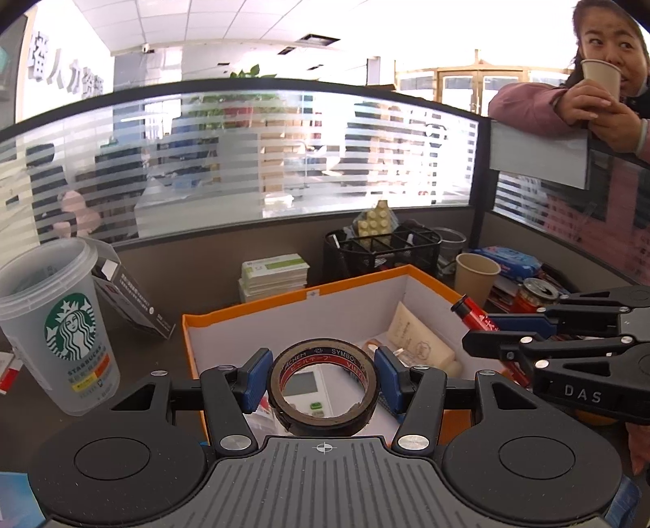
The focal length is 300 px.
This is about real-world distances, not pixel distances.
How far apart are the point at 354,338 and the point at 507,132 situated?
55.0 cm

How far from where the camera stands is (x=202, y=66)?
3590 mm

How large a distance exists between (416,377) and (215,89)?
0.415m

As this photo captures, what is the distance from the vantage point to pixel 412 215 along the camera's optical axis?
0.573 meters

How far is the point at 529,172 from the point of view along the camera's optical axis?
0.499 metres

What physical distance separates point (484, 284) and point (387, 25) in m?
4.453

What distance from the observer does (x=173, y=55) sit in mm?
3201

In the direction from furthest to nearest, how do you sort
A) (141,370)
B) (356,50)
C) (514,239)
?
(356,50), (514,239), (141,370)

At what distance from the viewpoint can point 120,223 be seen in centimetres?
35.5

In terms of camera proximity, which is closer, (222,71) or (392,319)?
(392,319)

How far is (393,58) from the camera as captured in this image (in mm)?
4372

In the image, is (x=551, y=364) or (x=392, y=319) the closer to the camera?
(x=551, y=364)

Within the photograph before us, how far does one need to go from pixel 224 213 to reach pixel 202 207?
0.109 ft

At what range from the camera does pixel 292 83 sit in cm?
37.1

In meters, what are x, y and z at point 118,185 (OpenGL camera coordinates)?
(-0.286, 0.131, -0.331)

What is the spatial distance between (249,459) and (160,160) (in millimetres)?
412

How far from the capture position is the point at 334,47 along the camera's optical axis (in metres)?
4.028

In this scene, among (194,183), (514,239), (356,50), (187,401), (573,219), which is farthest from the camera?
(356,50)

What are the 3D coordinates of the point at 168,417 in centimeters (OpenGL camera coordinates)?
(-4.3, -3.7, -6.8)

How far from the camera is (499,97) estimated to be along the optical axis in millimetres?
472

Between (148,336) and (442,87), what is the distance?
5.352 meters

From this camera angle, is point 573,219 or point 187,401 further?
point 573,219

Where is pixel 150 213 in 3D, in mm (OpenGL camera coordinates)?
(-249, 95, -370)
